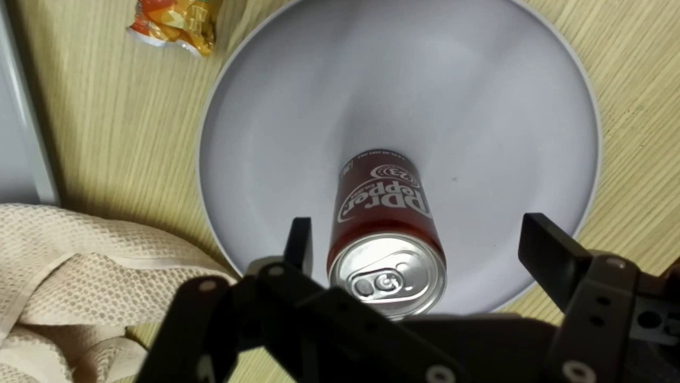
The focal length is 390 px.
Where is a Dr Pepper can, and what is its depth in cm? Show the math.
Location: (385, 265)
Opposite edges: (330, 248), (433, 222)
Apparent size = √((433 - 330)² + (248 - 222)²) = 106 px
True size ≈ 5.1 cm
Depth = focal length · true size / apparent size = 390 · 5.1 / 106 = 18.8 cm
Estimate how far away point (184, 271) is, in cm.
29.4
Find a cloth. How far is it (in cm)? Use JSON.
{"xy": [95, 270], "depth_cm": 28.7}
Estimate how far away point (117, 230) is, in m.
0.267
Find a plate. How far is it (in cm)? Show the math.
Location: (440, 80)
Opposite edges: (198, 156), (600, 156)
Apparent size = 600 - 198 = 402 px
True size ≈ 25.9 cm
Depth = focal length · true size / apparent size = 390 · 25.9 / 402 = 25.1 cm
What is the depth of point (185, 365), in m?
0.078
